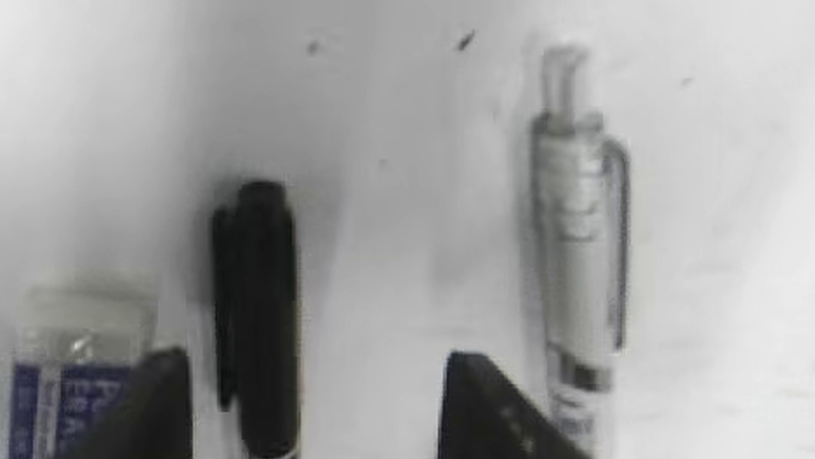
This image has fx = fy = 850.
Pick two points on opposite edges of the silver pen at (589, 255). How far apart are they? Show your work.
Real span ≈ 1.6 cm
Edge pixels: (537, 255), (628, 255)
Span in the image = 628 - 537 = 91 px
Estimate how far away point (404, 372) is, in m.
0.16
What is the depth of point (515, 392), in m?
0.10
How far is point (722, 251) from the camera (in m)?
0.15
